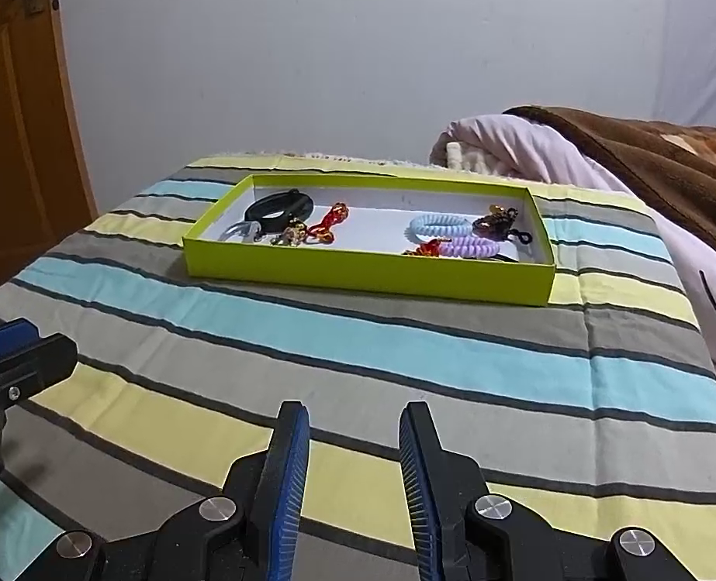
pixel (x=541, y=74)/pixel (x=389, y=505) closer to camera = pixel (x=389, y=505)
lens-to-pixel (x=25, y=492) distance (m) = 0.189
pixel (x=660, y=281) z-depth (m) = 0.340
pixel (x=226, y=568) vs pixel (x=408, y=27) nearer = pixel (x=226, y=568)
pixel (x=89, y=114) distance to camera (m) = 1.227
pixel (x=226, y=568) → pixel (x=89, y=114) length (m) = 1.526
